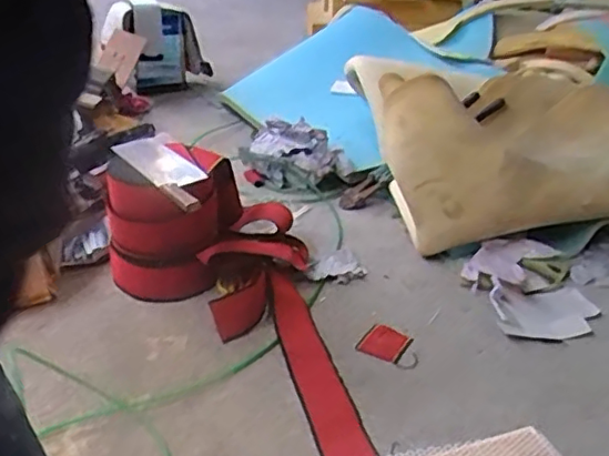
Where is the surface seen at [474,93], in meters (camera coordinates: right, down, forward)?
(0.529, -0.418, 2.050)

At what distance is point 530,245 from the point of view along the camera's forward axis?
1.552 m

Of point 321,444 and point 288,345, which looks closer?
point 321,444

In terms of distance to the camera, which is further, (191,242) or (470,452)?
(191,242)

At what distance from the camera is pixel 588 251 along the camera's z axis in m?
1.598

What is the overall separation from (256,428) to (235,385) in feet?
0.407

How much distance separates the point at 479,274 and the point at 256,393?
1.954 feet

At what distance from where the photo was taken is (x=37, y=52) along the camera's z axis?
0.310 metres

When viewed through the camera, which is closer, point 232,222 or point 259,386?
point 259,386

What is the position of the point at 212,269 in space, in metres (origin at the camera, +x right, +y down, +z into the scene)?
(-0.210, 0.094, 1.501)

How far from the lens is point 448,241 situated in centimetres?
157.6

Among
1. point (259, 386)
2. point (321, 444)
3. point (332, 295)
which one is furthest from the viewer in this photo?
point (332, 295)

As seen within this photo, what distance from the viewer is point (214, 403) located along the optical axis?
1.254m

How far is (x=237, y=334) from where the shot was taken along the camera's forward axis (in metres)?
1.386

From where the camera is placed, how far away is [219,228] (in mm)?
1566

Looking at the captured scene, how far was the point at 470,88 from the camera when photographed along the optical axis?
2112 millimetres

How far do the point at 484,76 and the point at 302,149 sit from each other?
2.225 feet

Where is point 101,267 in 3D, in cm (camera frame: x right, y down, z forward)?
(-47.8, 9.4, 155.4)

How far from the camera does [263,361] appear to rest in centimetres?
132.4

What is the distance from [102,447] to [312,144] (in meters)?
1.161

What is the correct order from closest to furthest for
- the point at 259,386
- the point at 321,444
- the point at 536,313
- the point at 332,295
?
the point at 321,444, the point at 259,386, the point at 536,313, the point at 332,295

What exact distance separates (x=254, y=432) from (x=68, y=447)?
31.9 cm

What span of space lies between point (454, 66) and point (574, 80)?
385mm
